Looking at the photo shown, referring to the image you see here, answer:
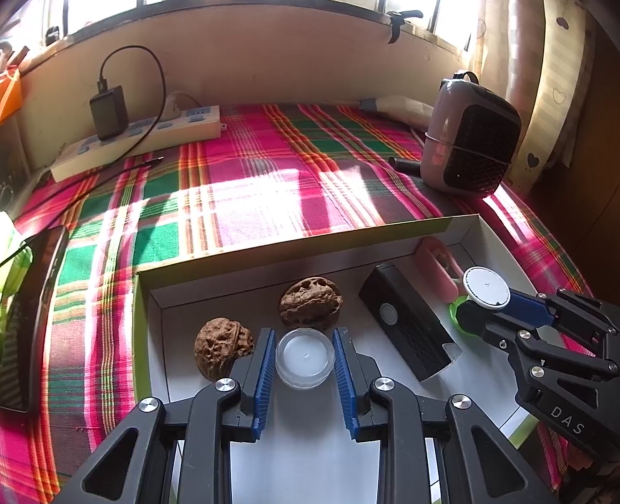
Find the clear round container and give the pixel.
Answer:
(304, 356)

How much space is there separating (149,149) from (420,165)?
1.047ft

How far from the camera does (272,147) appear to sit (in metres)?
0.278

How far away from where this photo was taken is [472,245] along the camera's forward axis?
18.9 centimetres

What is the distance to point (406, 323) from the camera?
0.397 ft

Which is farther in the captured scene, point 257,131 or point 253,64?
point 253,64

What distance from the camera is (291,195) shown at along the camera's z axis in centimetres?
21.5

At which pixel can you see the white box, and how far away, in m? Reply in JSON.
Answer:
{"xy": [450, 230], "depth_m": 0.178}

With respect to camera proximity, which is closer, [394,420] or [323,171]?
[394,420]

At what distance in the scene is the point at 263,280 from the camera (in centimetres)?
14.2

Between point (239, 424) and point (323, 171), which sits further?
point (323, 171)

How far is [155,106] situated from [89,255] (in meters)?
0.304

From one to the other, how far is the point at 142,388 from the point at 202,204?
0.501ft

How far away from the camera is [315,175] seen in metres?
0.243

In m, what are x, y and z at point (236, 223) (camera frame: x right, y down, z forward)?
(-0.054, -0.021, 0.184)

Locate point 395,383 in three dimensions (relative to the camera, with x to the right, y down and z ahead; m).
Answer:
(0.029, 0.043, 0.075)

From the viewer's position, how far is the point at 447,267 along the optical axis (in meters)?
0.159

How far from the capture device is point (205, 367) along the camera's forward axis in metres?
0.096

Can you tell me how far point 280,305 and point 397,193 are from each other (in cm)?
18.1
